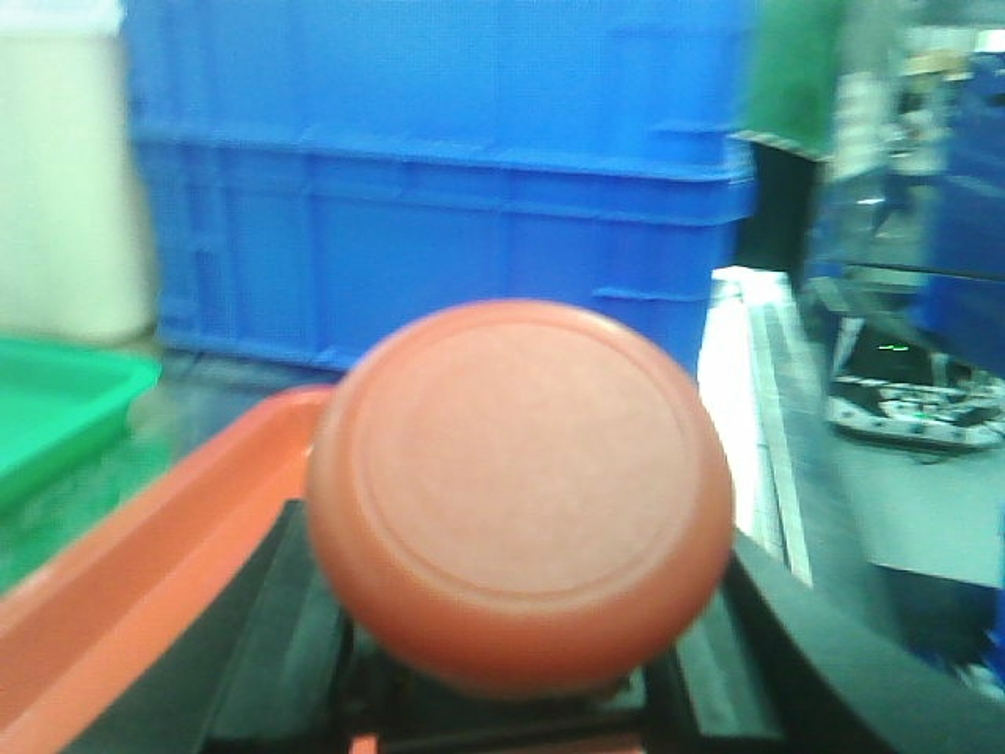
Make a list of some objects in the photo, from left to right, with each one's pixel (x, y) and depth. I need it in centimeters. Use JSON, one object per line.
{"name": "green plastic tray", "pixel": [60, 404], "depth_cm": 49.7}
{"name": "orange plastic tray", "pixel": [74, 635], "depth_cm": 29.9}
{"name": "white plastic container", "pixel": [77, 258], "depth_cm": 56.7}
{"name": "blue plastic crate", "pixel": [288, 253], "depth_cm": 54.5}
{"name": "blue plastic crate", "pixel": [583, 82], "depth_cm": 45.6}
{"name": "blue plastic crate", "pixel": [994, 657], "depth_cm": 75.9}

